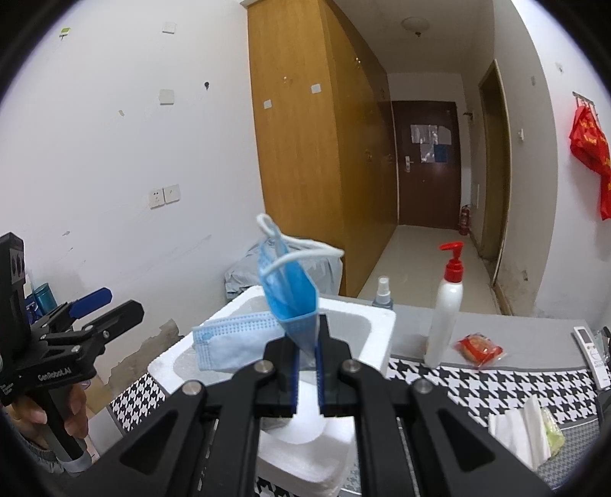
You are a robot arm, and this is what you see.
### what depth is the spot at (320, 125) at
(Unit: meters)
Approximately 1.220 meters

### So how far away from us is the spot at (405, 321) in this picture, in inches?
Approximately 16.9 inches

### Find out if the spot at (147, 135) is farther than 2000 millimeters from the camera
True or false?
False

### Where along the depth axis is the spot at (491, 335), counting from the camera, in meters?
Approximately 0.331 meters

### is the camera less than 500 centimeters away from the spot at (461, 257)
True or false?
True

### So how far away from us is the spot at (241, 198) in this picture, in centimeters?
Approximately 143.3 centimeters

